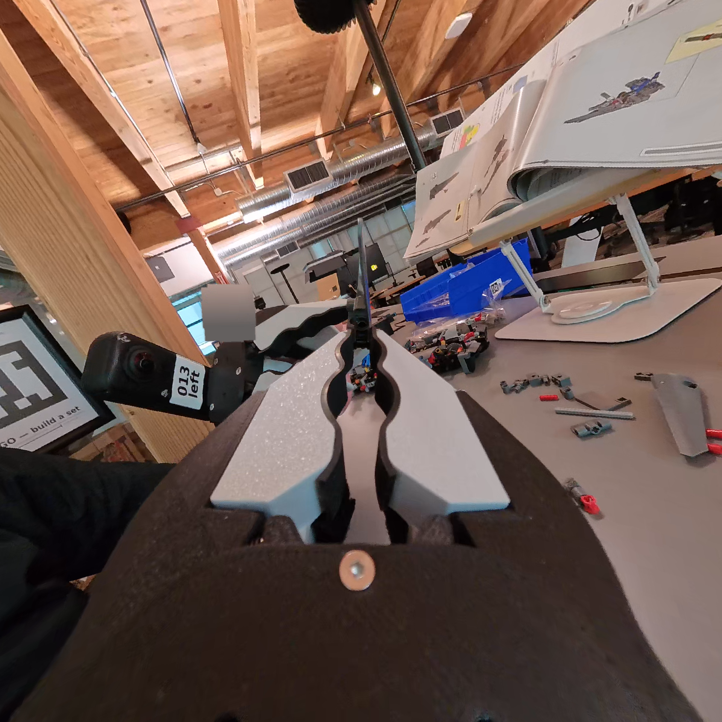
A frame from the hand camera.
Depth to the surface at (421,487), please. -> 6.6 cm
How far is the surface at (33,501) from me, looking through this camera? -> 28.3 cm
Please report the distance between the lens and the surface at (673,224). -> 313.5 cm
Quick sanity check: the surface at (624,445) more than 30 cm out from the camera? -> no
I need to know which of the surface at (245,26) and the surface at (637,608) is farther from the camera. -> the surface at (245,26)
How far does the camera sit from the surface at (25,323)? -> 66.9 cm
